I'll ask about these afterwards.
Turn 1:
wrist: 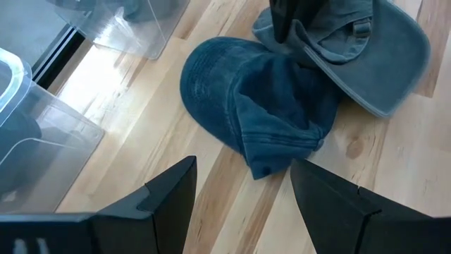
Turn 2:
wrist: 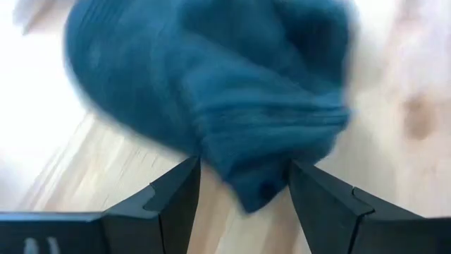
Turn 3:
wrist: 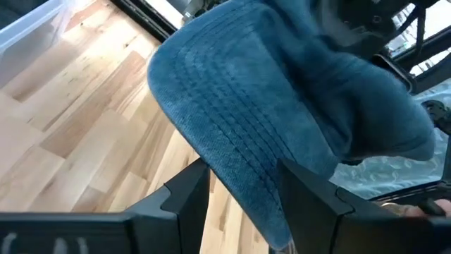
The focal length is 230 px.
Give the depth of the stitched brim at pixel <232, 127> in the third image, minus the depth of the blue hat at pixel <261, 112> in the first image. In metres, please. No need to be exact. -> -0.15 meters.
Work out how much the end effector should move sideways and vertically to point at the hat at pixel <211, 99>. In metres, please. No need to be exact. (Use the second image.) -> 0.02 meters left and 0.03 meters up.
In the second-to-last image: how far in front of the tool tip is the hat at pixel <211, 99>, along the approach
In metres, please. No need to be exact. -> 0.02 meters.
